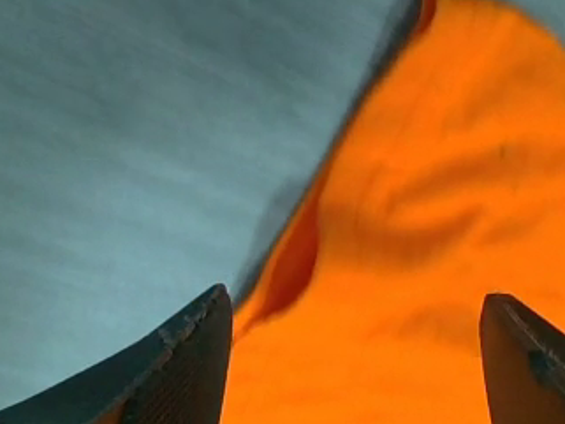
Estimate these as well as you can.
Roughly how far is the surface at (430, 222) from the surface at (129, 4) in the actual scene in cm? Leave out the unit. 10.7
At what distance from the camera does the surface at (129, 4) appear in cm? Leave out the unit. 17.1
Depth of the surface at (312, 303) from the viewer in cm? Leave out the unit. 21.7
